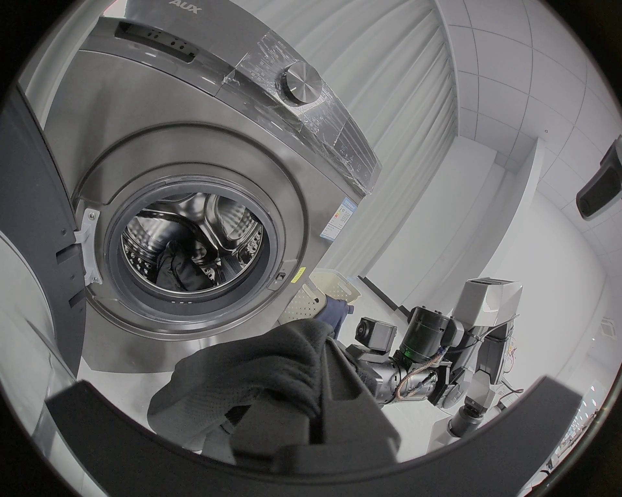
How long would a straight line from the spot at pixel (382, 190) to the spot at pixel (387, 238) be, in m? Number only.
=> 0.99
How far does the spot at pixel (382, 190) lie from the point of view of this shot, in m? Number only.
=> 1.44
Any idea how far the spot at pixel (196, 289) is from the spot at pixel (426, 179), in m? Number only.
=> 2.65
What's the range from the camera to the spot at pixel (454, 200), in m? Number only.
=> 1.86
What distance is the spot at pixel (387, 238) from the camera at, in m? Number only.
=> 2.24
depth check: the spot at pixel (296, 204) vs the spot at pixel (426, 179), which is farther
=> spot at pixel (426, 179)
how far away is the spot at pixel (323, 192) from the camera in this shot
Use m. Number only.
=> 0.32
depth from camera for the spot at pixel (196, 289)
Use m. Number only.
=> 0.43
